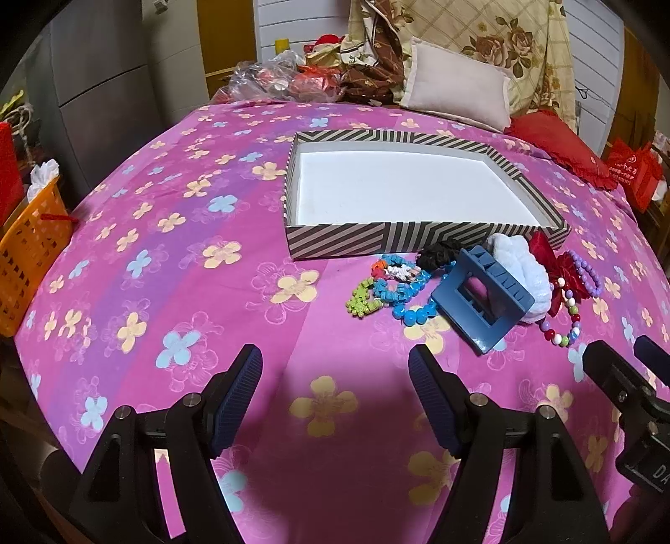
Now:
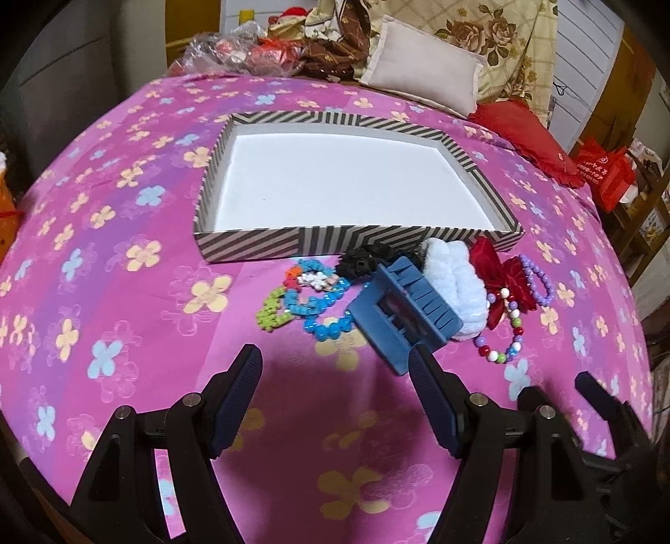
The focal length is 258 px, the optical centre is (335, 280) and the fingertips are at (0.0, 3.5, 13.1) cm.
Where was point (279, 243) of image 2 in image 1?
[366, 238]
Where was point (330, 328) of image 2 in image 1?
[418, 313]
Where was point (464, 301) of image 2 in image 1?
[531, 283]
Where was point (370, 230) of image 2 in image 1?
[445, 226]
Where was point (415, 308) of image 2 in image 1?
[496, 283]
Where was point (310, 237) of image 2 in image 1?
[394, 232]
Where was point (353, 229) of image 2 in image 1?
[430, 226]
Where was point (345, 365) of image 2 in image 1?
[432, 348]
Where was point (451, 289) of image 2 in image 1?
[519, 273]
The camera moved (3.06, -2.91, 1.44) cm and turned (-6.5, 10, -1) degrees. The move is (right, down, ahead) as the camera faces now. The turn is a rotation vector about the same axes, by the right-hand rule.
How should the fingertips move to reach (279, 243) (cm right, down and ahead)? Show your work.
In image 1: (366, 238)
Lens distortion: small
Corrected for the turn = (366, 238) rotated by (6.5, -10, 1) degrees = (322, 208)
Disparity in x = 322 - 279 = 43 px
Pixels from centre = 322 - 335 = -13 px
Depth = (focal length · move right - pixels from centre · move ahead) / disparity = (258 · 3.06 - (-13) · 1.44) / 43 = (789.48 - (-18.72)) / 43 = 808.2 / 43 = 18.8 cm
Right of the camera = (x - centre x) · depth / focal length = (279 - 335) · 18.8 / 258 = -4.1 cm
Down from the camera = (y - centre y) · depth / focal length = (243 - 280) · 18.8 / 258 = -2.7 cm
Offset = (right, down, depth) - fingertips = (-4.1, -2.7, 18.8) - (0.0, 3.5, 13.1) = (-4.1, -6.2, 5.7) cm
If I closed now, would that point be between the fingertips? no
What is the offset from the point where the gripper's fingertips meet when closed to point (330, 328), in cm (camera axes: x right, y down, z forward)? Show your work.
In image 1: (418, 313)
Lens distortion: small
Corrected for the turn = (418, 313) rotated by (6.5, -10, 1) degrees = (370, 284)
Disparity in y = 284 - 328 = -44 px
Pixels from centre = 284 - 280 = 4 px
Depth = (focal length · move down - pixels from centre · move ahead) / disparity = (258 · (-2.91) - 4 · 1.44) / (-44) = (-750.78 - 5.76) / (-44) = -756.54 / (-44) = 17.2 cm
Right of the camera = (x - centre x) · depth / focal length = (330 - 335) · 17.2 / 258 = -0.3 cm
Down from the camera = (y - centre y) · depth / focal length = (328 - 280) · 17.2 / 258 = 3.2 cm
Offset = (right, down, depth) - fingertips = (-0.3, 3.2, 17.2) - (0.0, 3.5, 13.1) = (-0.3, -0.3, 4.1) cm
If I closed now, would that point be between the fingertips? no
